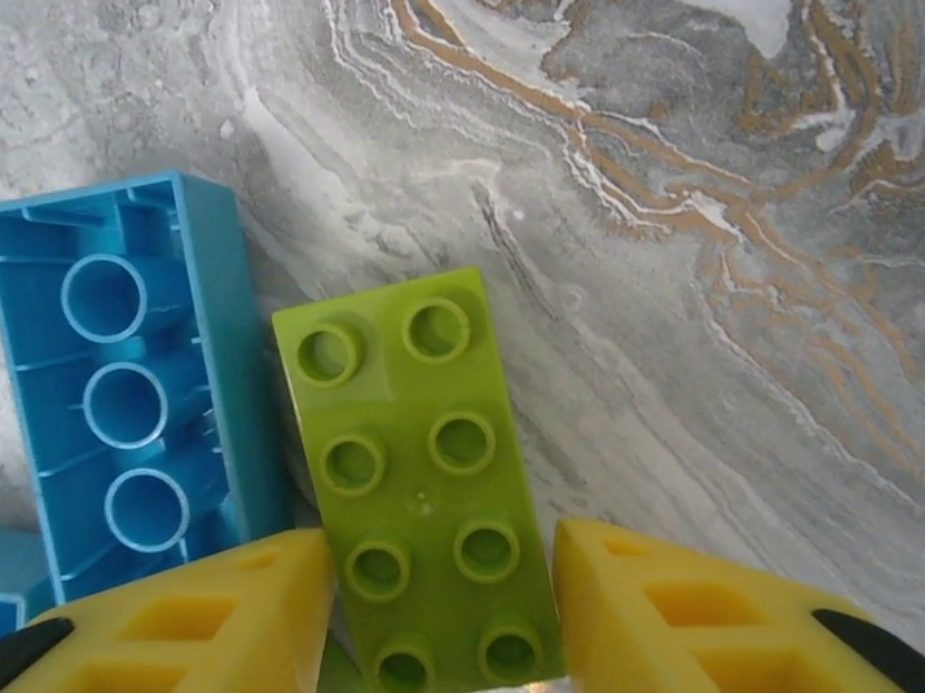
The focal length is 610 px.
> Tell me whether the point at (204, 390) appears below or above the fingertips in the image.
Above
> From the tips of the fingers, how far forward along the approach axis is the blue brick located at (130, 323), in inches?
Approx. 0.6 inches
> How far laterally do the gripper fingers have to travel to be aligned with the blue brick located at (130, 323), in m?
0.048 meters left
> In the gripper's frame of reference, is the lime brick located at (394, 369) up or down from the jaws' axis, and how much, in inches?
1.1 inches up
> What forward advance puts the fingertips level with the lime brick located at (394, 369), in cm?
Approx. 0.6 centimeters
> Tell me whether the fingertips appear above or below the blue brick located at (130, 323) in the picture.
Below
